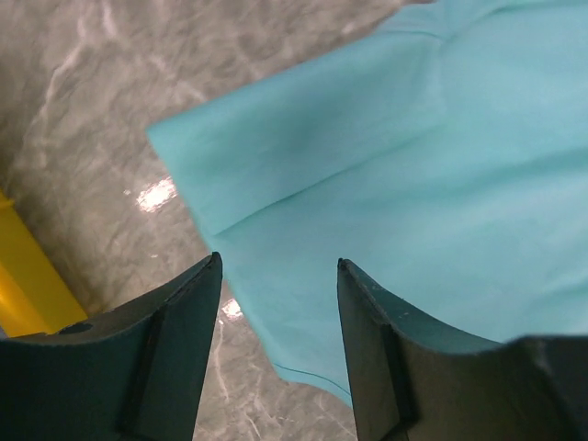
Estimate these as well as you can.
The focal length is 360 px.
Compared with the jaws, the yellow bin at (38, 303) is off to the left.
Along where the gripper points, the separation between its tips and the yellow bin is 0.2 inches.
